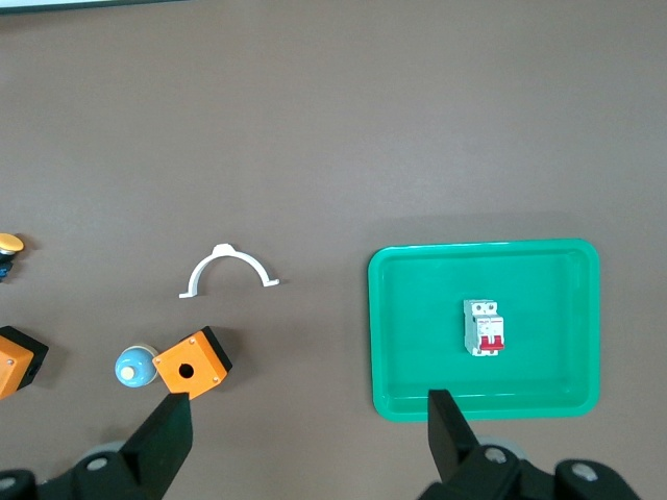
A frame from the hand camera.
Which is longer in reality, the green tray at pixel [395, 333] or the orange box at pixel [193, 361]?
the green tray
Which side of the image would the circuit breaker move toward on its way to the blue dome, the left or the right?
left
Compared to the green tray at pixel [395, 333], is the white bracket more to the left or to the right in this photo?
left
